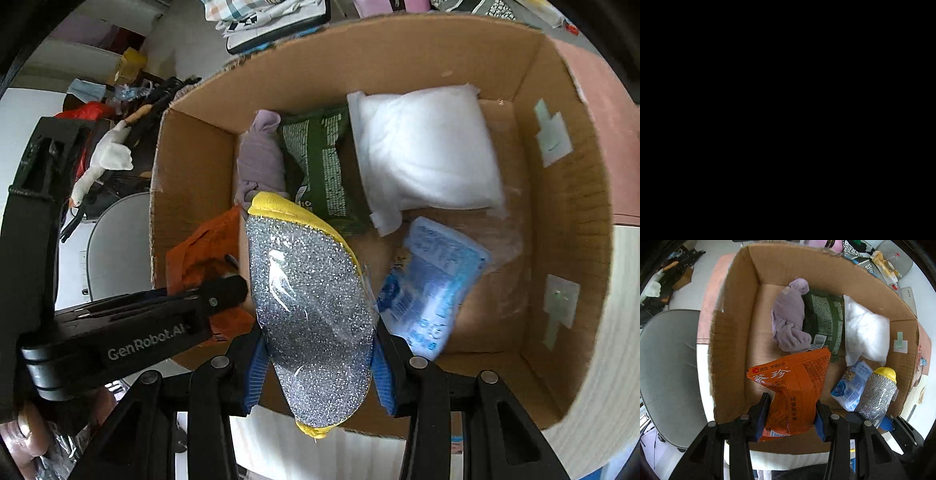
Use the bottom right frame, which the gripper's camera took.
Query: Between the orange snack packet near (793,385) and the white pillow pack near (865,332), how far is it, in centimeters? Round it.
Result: Just about 16 cm.
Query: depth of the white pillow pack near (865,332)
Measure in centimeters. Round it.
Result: Maybe 15 cm.
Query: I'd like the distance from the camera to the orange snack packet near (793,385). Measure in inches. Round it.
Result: About 3 in.
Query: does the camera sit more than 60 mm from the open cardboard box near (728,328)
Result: yes
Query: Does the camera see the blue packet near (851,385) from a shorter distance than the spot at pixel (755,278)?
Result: no
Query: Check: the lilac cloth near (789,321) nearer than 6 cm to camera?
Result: no
